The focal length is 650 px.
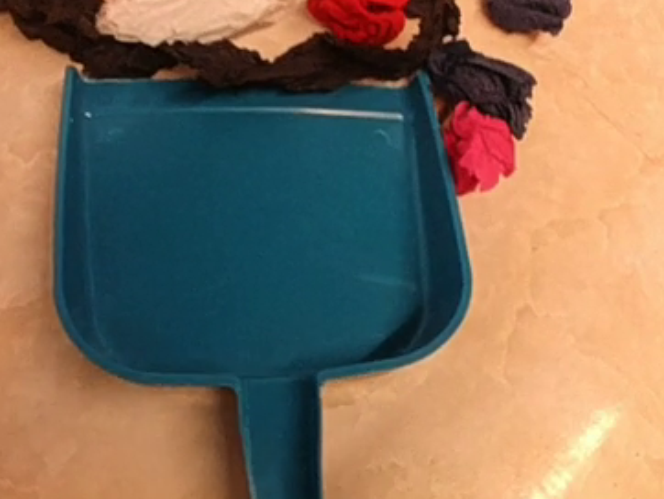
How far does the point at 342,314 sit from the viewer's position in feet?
0.628

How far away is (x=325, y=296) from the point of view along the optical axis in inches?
7.60

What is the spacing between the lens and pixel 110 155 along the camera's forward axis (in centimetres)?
20.1

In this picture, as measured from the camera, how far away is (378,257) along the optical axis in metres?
0.201

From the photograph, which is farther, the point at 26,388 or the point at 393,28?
the point at 393,28

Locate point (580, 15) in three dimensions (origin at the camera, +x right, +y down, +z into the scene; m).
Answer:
(0.118, -0.110, 0.277)

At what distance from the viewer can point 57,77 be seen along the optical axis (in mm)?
214

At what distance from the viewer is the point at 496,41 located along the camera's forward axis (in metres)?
0.258

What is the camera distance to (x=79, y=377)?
0.561 ft

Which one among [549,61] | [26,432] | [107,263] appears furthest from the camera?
[549,61]

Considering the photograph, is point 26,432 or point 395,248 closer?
point 26,432

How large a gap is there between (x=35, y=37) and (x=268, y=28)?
0.292 ft

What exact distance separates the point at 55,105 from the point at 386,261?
0.125 meters

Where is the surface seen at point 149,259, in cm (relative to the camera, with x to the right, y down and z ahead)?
(-5.4, 0.3, 18.8)

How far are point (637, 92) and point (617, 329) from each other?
0.117 m

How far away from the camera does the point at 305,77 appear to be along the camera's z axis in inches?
8.51

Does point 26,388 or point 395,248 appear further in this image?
point 395,248

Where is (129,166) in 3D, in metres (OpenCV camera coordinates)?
(-0.065, -0.027, 0.200)

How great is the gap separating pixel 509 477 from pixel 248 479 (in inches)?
3.09

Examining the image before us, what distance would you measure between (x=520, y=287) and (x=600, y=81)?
0.372 ft

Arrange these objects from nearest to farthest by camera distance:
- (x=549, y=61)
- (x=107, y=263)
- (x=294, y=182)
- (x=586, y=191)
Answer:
(x=107, y=263)
(x=294, y=182)
(x=586, y=191)
(x=549, y=61)

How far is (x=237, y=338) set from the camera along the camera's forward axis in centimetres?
18.3
